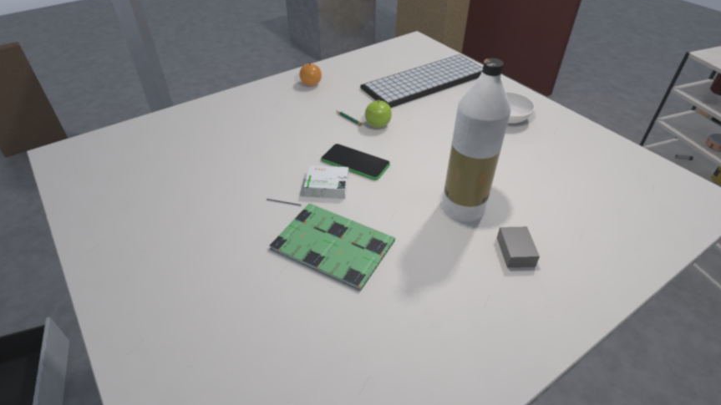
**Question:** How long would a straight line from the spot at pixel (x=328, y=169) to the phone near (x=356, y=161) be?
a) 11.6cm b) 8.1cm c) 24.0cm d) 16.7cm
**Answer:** b

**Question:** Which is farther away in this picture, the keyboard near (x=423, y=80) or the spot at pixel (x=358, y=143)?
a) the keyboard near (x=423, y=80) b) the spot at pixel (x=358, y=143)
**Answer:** a

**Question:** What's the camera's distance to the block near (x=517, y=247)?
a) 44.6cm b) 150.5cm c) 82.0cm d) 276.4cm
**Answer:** c

